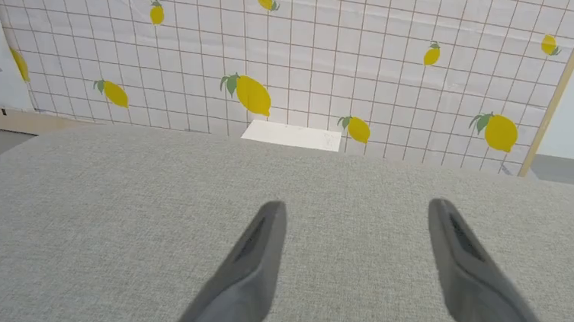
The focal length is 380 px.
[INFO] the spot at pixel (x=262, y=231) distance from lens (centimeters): 9.3
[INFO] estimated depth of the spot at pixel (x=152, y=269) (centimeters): 23.8
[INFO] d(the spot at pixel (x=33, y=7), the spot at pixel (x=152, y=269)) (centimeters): 89.3
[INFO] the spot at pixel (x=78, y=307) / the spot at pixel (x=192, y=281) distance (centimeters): 6.0
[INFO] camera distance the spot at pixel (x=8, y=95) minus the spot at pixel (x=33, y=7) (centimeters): 13.9
